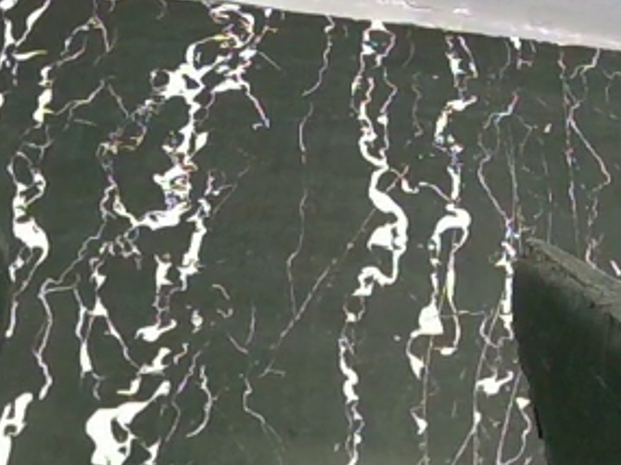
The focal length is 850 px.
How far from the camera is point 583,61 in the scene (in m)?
0.629

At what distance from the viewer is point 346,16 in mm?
643

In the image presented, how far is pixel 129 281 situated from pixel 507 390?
22.1 centimetres

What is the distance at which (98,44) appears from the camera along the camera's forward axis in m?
0.609

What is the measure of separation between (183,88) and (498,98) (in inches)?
8.74

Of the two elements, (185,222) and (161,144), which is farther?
(161,144)

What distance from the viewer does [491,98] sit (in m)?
0.602

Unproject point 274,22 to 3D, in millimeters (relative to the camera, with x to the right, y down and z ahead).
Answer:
(-27, -159, 633)

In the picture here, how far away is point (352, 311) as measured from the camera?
1.634 ft

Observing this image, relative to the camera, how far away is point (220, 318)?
1.608 feet

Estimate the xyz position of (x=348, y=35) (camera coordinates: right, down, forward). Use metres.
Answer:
(0.028, -0.147, 0.630)

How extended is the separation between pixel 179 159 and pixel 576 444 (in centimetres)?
45.2

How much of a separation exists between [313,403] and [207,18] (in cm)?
31.3

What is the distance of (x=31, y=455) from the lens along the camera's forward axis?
0.439m

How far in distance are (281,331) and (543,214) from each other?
187mm

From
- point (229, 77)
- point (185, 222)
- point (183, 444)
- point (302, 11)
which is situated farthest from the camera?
point (302, 11)

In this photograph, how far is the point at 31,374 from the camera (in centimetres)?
46.2

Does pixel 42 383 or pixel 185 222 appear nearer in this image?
pixel 42 383

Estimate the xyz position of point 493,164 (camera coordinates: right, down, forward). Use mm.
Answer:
(120, -46, 567)

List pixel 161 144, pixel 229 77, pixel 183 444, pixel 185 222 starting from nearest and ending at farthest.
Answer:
pixel 183 444
pixel 185 222
pixel 161 144
pixel 229 77

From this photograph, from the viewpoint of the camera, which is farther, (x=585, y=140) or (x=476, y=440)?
(x=585, y=140)

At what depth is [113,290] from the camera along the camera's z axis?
495mm

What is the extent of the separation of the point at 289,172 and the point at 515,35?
0.719 feet
